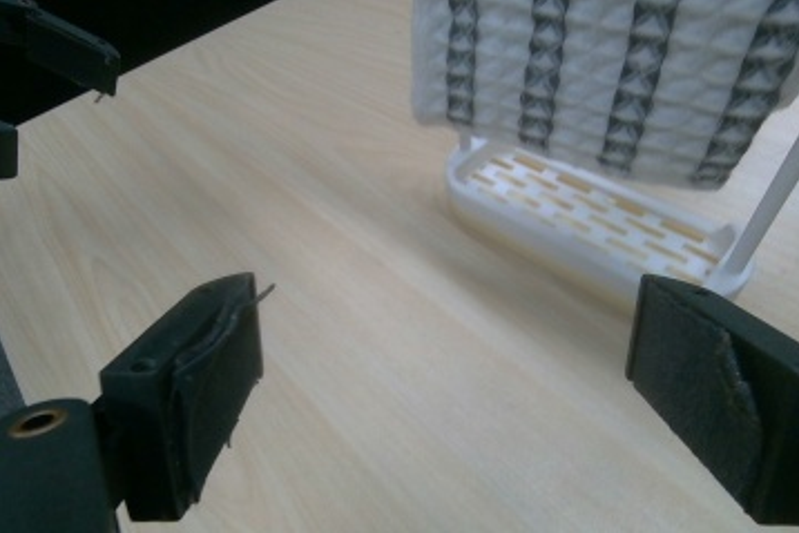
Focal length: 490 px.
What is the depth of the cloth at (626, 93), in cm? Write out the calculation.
Physical span ≈ 14.4 cm
Edge pixels: (414, 93), (797, 93)
Span in the image = 797 - 414 = 383 px
Distance = focal length * physical span / span in the image = 490 * 14.4 / 383 = 18.4 cm
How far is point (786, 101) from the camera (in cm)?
16.1
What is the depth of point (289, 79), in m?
0.43
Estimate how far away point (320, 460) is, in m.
0.21
